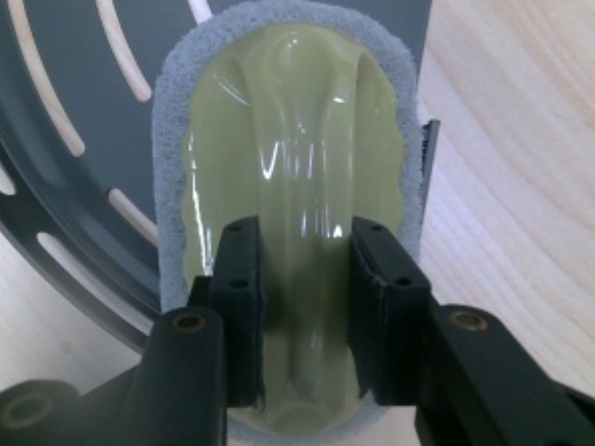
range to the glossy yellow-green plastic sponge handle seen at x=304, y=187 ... 95 mm
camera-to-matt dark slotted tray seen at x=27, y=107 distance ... 189 mm
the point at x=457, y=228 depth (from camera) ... 203 mm
